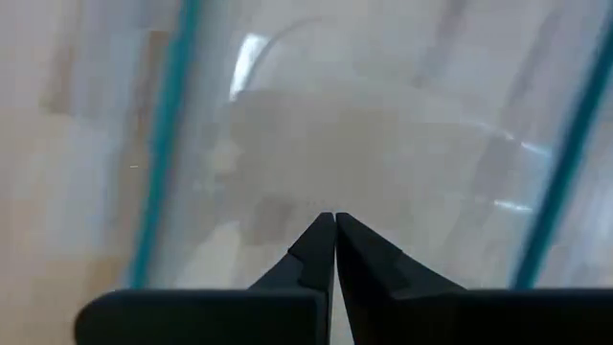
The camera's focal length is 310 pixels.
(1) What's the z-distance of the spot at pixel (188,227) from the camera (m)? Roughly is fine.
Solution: The z-distance from the camera to the spot at pixel (188,227) is 0.13 metres.
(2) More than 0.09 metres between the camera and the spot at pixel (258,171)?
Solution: Yes
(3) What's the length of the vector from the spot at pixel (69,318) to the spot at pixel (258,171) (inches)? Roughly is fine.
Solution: The distance of the spot at pixel (69,318) from the spot at pixel (258,171) is about 4 inches.
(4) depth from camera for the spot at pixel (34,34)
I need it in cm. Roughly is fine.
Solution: The z-distance from the camera to the spot at pixel (34,34) is 11 centimetres.
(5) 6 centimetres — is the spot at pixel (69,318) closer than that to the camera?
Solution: No
